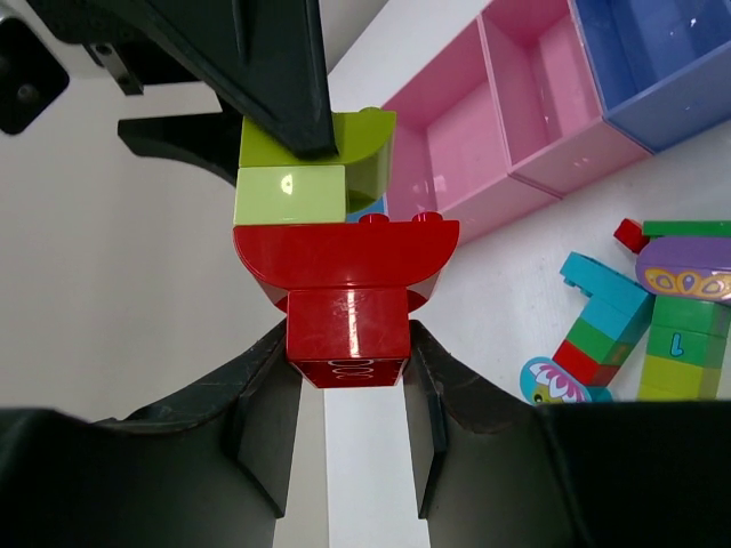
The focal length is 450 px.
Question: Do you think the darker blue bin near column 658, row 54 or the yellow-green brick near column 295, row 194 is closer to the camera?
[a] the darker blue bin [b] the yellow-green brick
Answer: [b]

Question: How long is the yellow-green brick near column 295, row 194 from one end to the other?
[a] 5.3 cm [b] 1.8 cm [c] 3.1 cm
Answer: [c]

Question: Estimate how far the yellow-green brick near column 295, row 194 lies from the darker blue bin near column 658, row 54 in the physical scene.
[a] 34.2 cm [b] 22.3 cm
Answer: [a]

